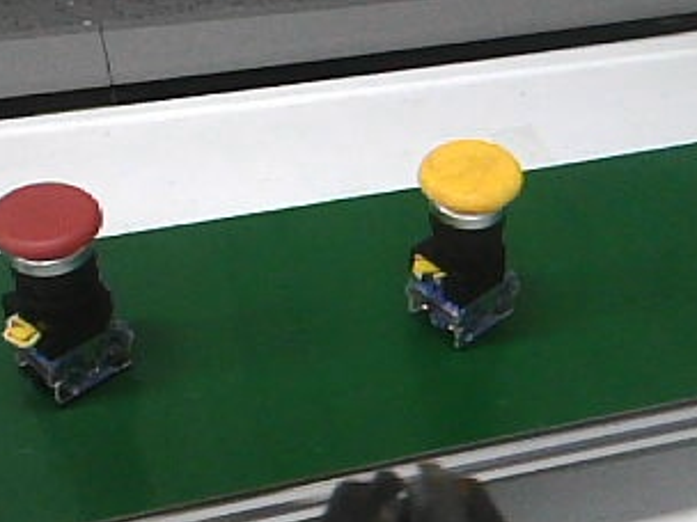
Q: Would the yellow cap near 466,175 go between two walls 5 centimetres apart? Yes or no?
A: yes
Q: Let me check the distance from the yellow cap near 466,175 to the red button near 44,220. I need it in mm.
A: 148 millimetres
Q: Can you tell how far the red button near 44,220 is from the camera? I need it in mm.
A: 379 millimetres
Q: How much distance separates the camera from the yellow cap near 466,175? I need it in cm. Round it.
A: 41 centimetres
